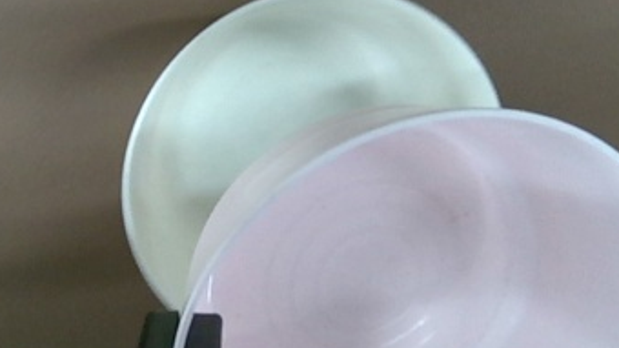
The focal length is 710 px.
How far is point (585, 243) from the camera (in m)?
0.174
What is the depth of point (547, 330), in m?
0.185
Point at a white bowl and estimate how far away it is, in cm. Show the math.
Position in the image: (257, 99)
Edges: (122, 213), (434, 14)
Size in pixels = √((434 - 122)² + (213 - 14)²) = 370 px
Real size ≈ 12.5 cm
Distance = focal length · real size / size in pixels = 710 · 12.5 / 370 = 24.0 cm
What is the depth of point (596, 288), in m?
0.174
